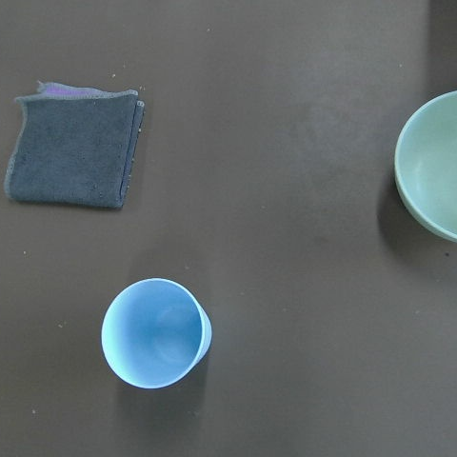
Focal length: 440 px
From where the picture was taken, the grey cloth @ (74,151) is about 44.6 cm away.
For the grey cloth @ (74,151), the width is 12.6 cm.
